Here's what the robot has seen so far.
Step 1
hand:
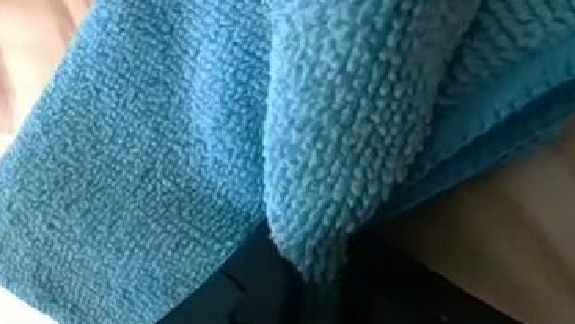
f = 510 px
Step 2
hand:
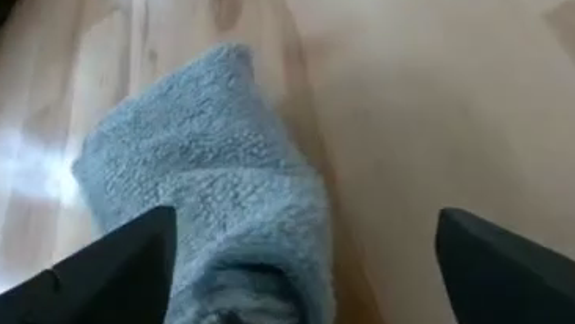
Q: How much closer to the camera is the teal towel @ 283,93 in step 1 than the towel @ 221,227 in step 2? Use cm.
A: 7 centimetres
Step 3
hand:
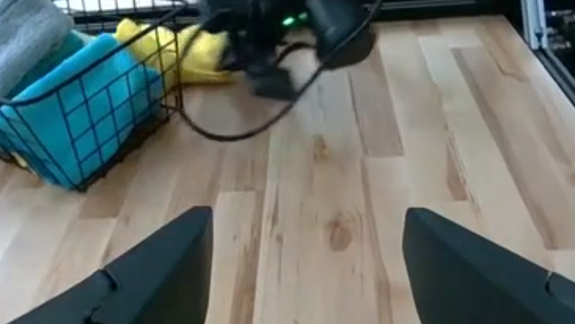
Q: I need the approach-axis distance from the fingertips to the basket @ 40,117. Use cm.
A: ~34 centimetres
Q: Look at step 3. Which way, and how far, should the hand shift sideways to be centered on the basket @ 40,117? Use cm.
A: 22 centimetres left
